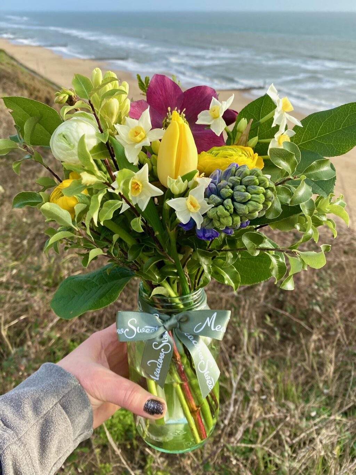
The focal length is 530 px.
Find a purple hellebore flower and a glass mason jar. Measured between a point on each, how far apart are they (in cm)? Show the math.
Purple hellebore flower: at (180, 102), depth ≈ 41.1 cm
Glass mason jar: at (177, 385), depth ≈ 49.4 cm
Gap across the image ≈ 24.2 cm
Depth gap = 49.4 − 41.1 = 8.3 cm
Total distance = √(gap across the image² + depth gap²) = √(24.2² + 8.3²) = 25.6 cm
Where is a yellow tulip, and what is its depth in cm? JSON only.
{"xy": [176, 150], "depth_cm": 36.0}
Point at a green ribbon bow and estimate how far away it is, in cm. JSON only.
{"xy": [180, 333], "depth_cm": 47.0}
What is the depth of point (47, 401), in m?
0.50
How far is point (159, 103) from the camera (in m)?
0.41
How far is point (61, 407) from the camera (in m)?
0.51
